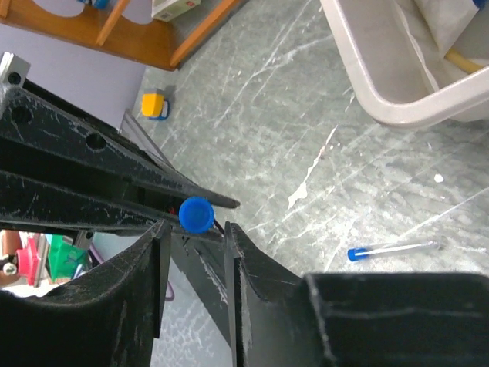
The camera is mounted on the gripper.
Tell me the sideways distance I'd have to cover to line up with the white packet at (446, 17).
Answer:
Around 18.8 centimeters right.
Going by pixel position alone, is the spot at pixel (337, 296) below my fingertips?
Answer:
Yes.
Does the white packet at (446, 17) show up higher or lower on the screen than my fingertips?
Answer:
In the photo, the white packet at (446, 17) appears higher than the fingertips.
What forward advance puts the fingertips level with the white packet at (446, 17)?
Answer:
About 18.2 centimeters, forward only.
